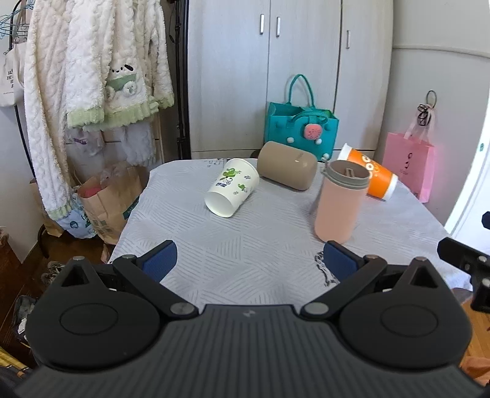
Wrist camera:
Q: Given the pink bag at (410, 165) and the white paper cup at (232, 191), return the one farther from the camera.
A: pink bag
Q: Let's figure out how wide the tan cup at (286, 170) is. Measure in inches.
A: 3.0
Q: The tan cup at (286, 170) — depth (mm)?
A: 424
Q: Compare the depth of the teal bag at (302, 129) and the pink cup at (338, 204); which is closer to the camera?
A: pink cup
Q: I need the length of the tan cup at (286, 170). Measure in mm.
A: 117
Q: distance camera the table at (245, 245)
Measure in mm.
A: 314
